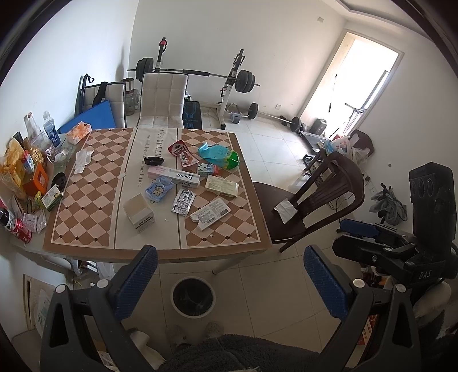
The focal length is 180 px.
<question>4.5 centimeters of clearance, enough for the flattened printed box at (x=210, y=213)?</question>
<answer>No.</answer>
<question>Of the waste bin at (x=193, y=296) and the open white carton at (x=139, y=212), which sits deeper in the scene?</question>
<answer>waste bin</answer>
